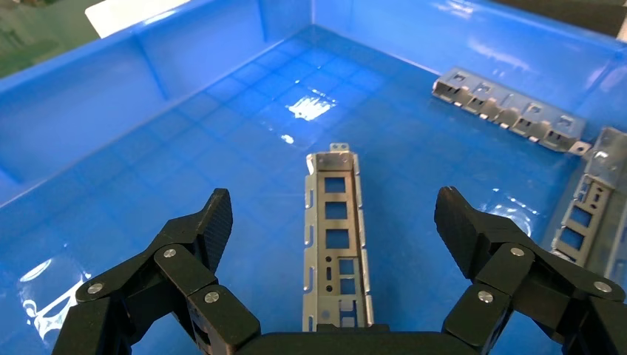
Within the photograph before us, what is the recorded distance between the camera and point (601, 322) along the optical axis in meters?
0.080

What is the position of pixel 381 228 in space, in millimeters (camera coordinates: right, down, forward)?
(45, 31, 212)

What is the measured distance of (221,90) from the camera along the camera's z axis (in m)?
0.293

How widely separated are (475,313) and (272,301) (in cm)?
13.1

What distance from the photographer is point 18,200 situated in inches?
8.92

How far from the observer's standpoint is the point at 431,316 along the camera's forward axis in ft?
0.592

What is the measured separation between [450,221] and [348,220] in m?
0.077

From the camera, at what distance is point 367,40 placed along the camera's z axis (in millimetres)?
333

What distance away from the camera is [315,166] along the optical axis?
0.224m

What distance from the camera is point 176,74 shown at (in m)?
0.272

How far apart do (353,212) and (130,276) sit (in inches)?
5.56

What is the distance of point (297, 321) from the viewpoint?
0.591 feet

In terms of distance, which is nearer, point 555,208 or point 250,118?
point 555,208

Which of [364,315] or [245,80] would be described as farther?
[245,80]

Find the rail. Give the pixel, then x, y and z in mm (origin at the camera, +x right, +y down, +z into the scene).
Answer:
[335, 243], at (13, 39, 202)

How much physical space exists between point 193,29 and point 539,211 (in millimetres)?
297

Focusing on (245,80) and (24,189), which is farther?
(245,80)

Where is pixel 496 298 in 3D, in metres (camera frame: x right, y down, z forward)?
(0.047, 0.030, 0.083)
